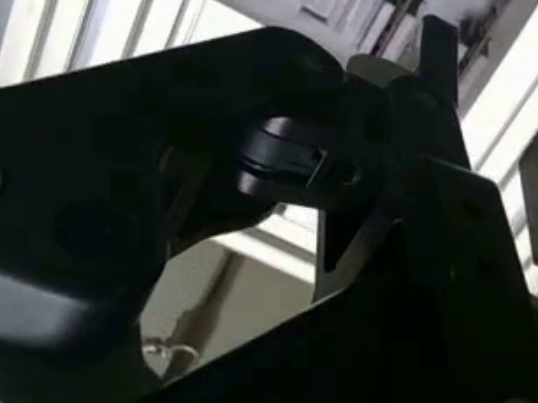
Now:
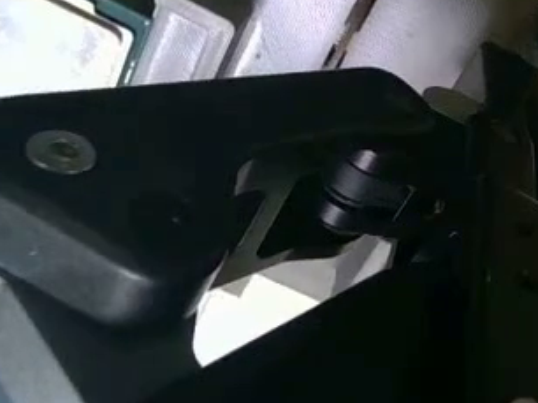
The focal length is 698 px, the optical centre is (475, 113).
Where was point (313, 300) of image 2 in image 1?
hidden
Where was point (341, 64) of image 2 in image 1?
out of view
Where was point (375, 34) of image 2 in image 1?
out of view
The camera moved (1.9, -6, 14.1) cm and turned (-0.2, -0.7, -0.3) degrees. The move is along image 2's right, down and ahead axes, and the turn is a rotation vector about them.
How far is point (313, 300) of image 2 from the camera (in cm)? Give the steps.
Match in image 1: hidden, so can't triangulate
Estimated depth ≈ 19.5 cm
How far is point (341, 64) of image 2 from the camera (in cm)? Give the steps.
Match in image 1: out of view, so can't triangulate
Estimated depth ≈ 16.0 cm
